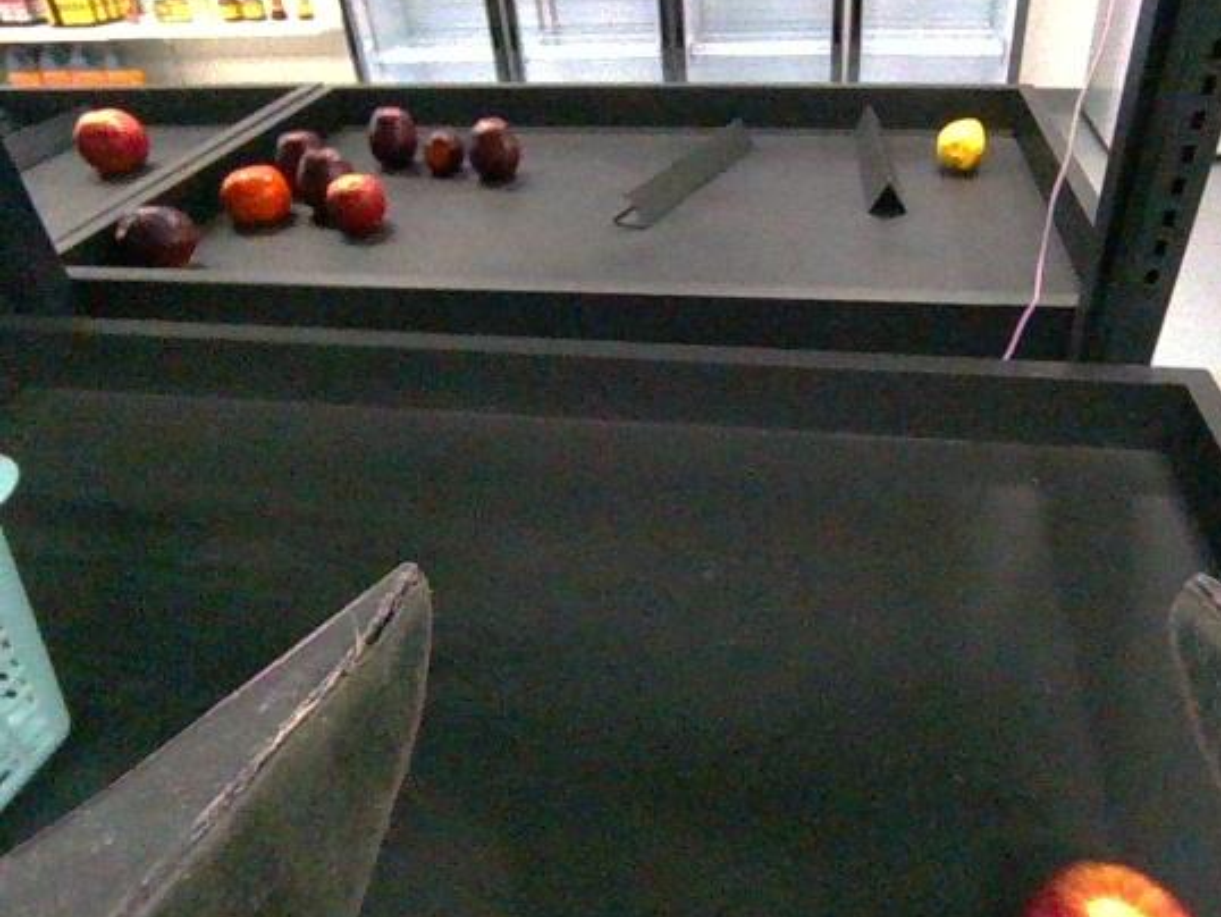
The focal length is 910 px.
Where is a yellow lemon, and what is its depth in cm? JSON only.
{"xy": [961, 144], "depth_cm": 126.1}
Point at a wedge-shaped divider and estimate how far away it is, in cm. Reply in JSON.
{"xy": [879, 166], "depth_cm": 121.4}
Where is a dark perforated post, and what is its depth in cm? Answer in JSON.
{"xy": [1183, 73], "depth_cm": 62.0}
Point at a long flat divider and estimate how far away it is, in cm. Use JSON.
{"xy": [684, 180], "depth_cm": 125.8}
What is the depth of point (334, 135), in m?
1.52
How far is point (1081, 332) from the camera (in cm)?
79.0
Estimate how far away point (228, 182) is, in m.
1.21
